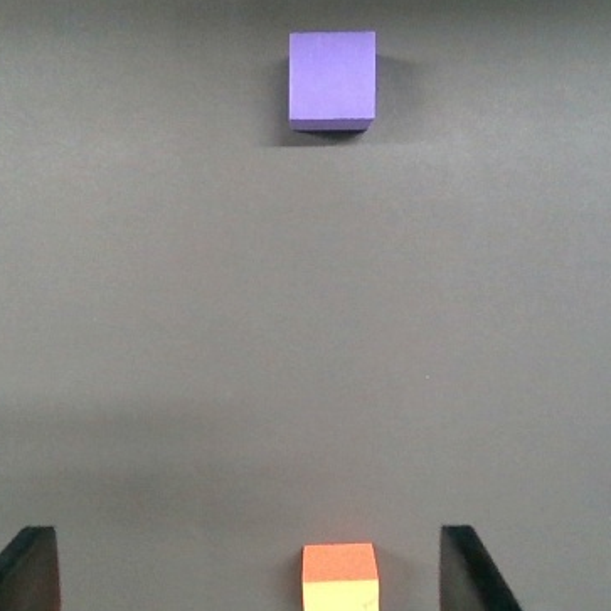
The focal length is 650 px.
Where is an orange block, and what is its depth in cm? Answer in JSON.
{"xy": [339, 576], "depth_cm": 51.8}
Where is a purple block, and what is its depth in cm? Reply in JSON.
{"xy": [332, 64], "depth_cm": 45.8}
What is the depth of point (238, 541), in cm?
57.5
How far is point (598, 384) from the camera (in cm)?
53.8
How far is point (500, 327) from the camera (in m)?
0.535
